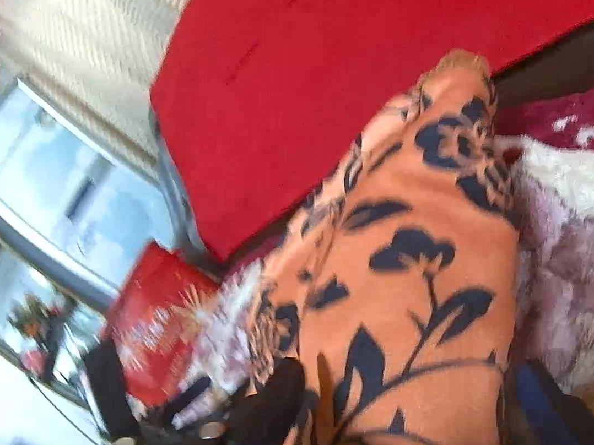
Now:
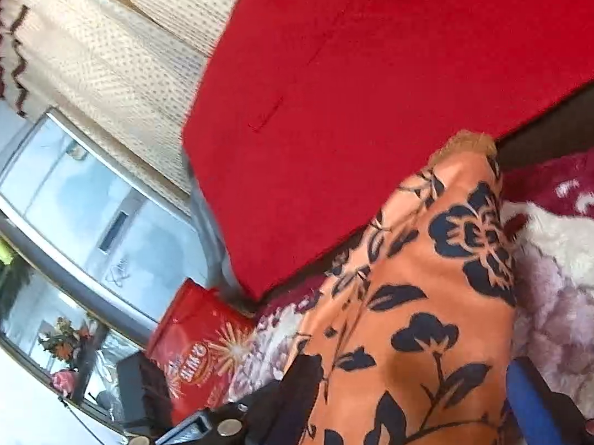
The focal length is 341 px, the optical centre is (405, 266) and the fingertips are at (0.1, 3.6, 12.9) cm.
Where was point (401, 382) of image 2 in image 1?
[381, 311]
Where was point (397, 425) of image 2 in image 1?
[372, 368]
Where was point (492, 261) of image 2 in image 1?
[490, 176]
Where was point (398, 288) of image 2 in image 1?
[378, 201]
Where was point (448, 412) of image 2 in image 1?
[443, 349]
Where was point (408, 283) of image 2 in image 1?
[390, 195]
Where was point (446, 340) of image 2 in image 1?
[440, 257]
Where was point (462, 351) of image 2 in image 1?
[460, 271]
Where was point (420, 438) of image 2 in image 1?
[404, 384]
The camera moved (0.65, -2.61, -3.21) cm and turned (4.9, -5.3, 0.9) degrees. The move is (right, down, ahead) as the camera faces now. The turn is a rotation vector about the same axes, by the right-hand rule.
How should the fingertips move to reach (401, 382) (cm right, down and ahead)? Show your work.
In image 1: (381, 311)
Lens distortion: too large to triangulate
Depth ≈ 15.2 cm
Right of the camera ≈ -0.2 cm
Down from the camera ≈ 5.4 cm
Offset = (right, down, depth) - fingertips = (-0.2, 5.4, 15.2) - (0.1, 3.6, 12.9) = (-0.3, 1.8, 2.3) cm
If I closed now, would that point be between the fingertips? no
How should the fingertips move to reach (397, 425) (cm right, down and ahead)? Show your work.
In image 1: (372, 368)
Lens distortion: too large to triangulate
Depth ≈ 14.0 cm
Right of the camera ≈ -0.4 cm
Down from the camera ≈ 7.1 cm
Offset = (right, down, depth) - fingertips = (-0.4, 7.1, 14.0) - (0.1, 3.6, 12.9) = (-0.5, 3.5, 1.1) cm
If I closed now, would that point be between the fingertips? no
